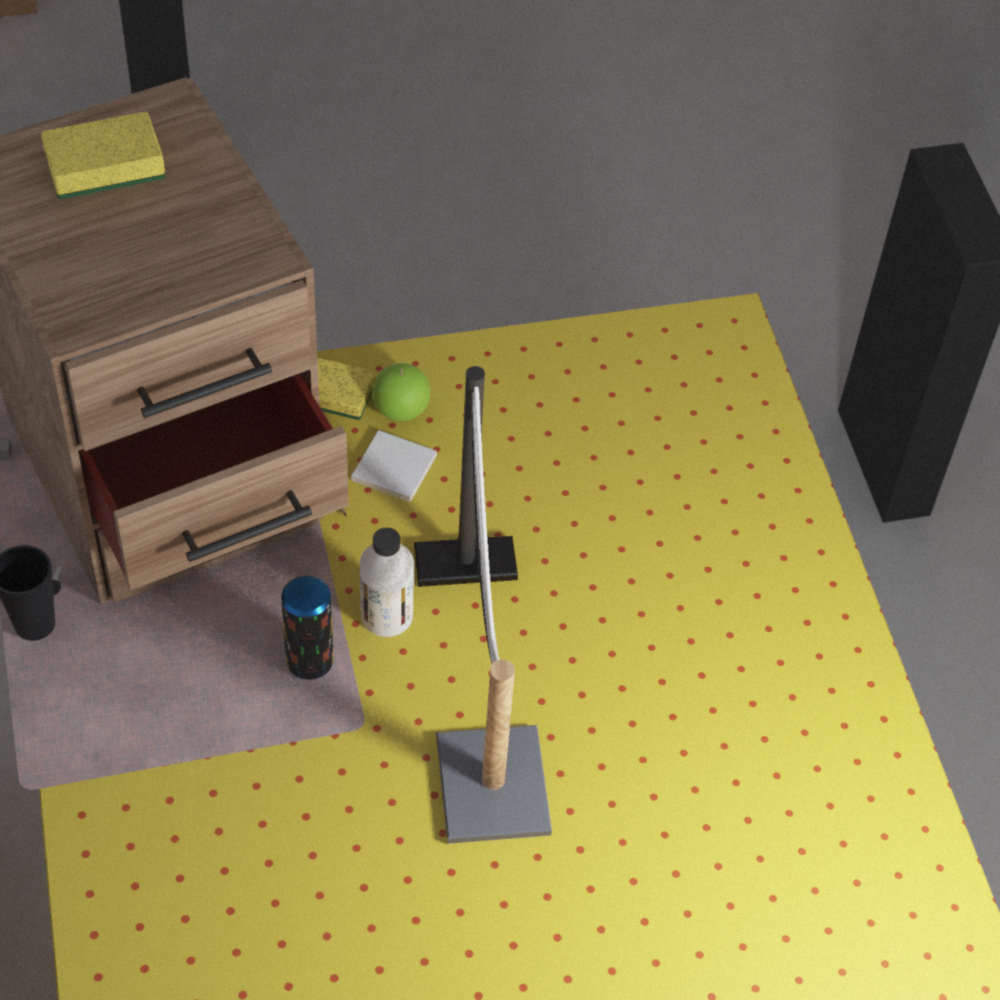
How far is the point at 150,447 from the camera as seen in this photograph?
223.1cm

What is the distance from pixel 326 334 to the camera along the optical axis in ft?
12.361

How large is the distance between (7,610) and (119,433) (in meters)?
0.283

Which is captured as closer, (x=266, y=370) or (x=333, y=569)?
(x=266, y=370)

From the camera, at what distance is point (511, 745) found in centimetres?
217.9

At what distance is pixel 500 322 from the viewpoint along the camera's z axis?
380.4 cm

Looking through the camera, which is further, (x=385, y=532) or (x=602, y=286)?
(x=602, y=286)

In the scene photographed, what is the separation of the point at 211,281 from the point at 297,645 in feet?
1.362

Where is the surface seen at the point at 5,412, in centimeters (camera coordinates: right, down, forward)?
(-59.9, -10.6, 244.2)

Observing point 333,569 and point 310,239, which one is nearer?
point 333,569

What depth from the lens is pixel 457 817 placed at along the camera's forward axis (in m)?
2.125

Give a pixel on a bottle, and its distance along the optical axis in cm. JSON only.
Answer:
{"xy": [386, 584], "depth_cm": 219.1}

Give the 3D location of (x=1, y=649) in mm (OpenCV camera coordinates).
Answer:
(-822, 246, 3324)

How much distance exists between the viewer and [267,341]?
81.17 inches

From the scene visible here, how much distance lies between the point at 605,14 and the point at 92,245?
99.52 inches

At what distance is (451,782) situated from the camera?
2.149m

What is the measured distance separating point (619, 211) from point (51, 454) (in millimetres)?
2005

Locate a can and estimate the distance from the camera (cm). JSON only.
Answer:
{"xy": [307, 627], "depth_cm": 214.5}

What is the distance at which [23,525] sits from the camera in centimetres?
234.3
